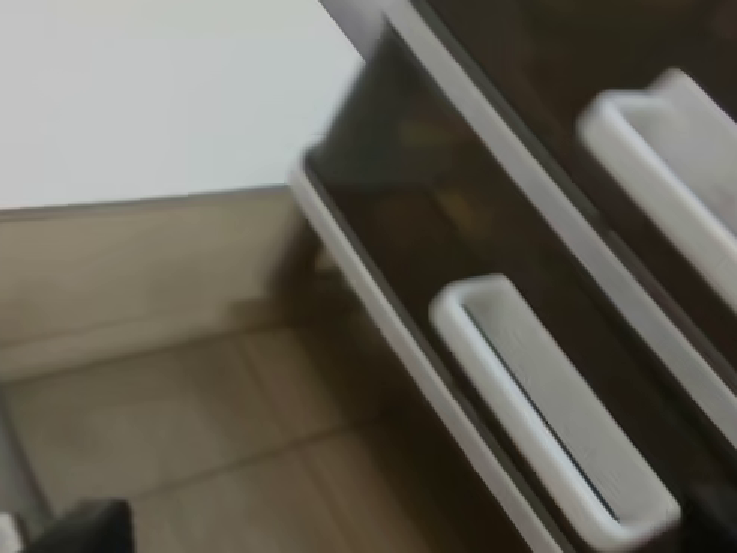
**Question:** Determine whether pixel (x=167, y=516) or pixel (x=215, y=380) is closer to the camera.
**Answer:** pixel (x=167, y=516)

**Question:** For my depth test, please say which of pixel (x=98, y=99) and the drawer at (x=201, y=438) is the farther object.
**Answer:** pixel (x=98, y=99)

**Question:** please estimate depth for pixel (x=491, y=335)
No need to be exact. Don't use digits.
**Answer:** thirty-six centimetres

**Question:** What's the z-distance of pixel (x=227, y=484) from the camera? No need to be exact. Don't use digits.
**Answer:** forty centimetres

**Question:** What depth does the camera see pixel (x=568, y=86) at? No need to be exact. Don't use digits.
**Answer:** thirty-three centimetres

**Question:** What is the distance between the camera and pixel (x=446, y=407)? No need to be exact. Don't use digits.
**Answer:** thirty-seven centimetres

